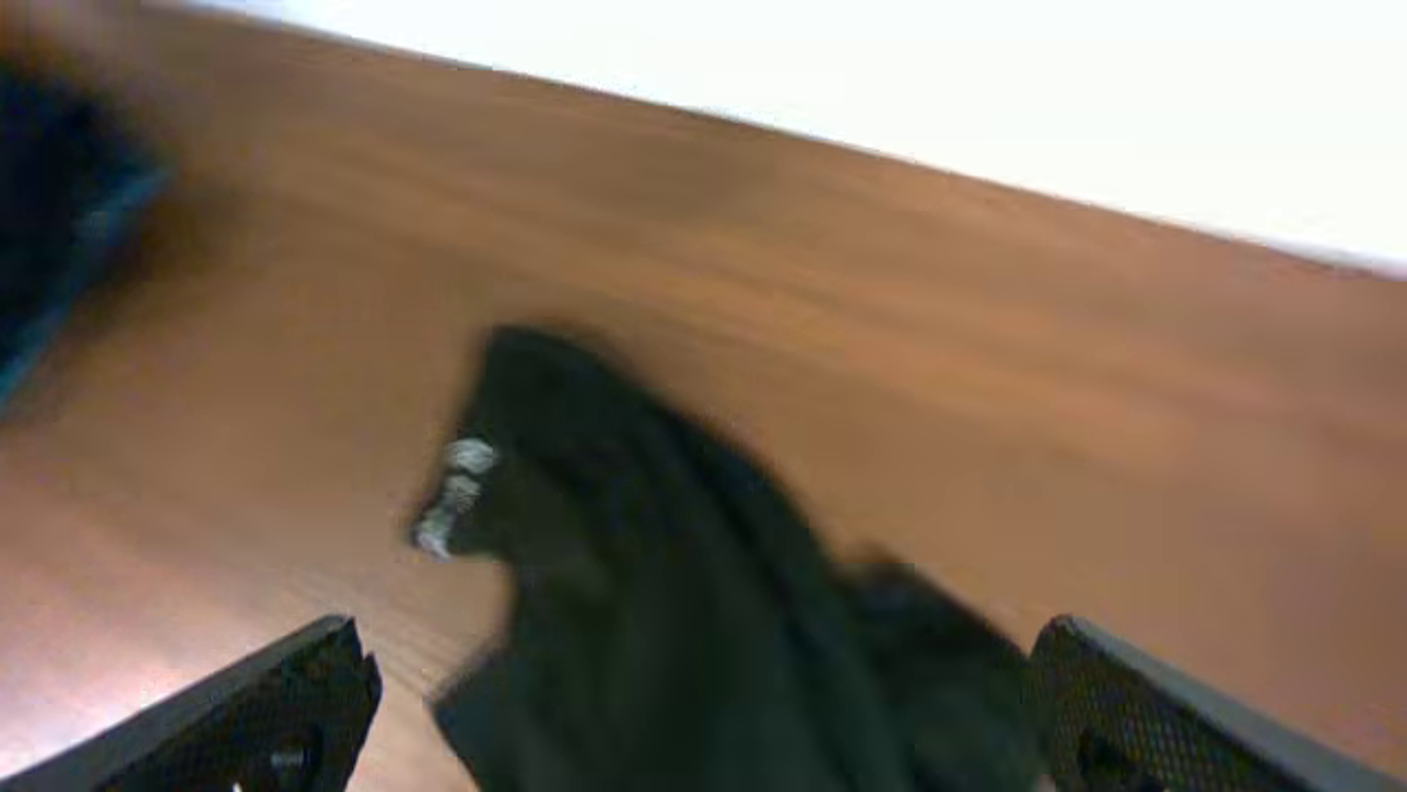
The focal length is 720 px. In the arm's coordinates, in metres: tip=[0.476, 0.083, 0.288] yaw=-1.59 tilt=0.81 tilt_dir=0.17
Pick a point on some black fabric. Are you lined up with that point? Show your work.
Black fabric: pixel (706, 667)
Spot straight below the gripper: (806, 661)
Offset right in the picture ~ -0.053 m
Offset up in the picture ~ -0.003 m
Picture right, in the arm's axes = (cos(yaw), sin(yaw)) = (cos(-1.59), sin(-1.59)) = (-0.019, -1.000)
Picture up, in the arm's axes = (-sin(yaw), cos(yaw)) = (1.000, -0.019)
Move = offset right * picture right + offset up * picture up = -0.053 * (-0.019, -1.000) + (-0.003) * (1.000, -0.019) = (-0.002, 0.053) m
Target = tip + move = (0.476, 0.083) + (-0.002, 0.053) = (0.474, 0.136) m
Length of the move = sqrt((-0.002)**2 + 0.053**2) = 0.053 m
Lined up (within 0.02 m)? 0.053 >= 0.02, so no
